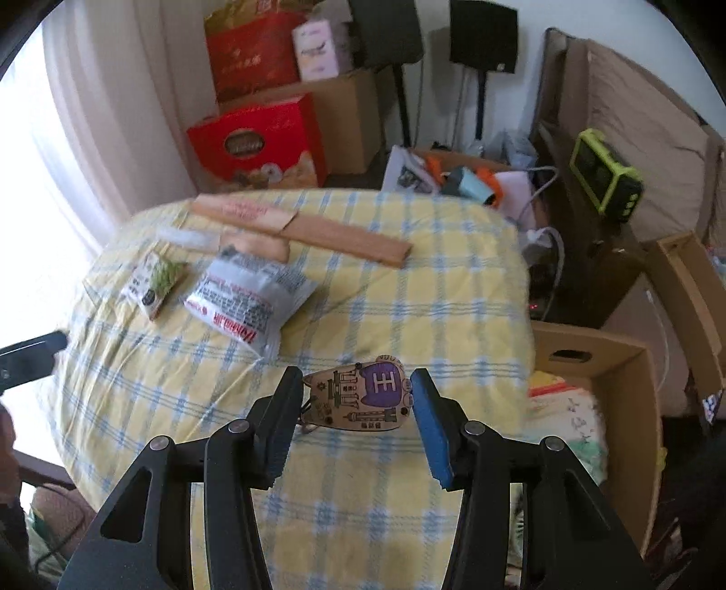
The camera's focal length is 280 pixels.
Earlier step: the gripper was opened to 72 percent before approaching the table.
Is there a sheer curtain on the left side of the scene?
Yes, a pale sheer curtain hangs on the left.
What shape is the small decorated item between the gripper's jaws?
It looks roughly oval, with rounded ends.
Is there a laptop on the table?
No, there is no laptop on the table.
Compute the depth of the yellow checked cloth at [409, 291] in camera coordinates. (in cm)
Around 21 cm.
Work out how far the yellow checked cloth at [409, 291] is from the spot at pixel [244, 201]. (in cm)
Around 22 cm.
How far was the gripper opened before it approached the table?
72 percent
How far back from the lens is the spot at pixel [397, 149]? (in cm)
Around 59 cm.
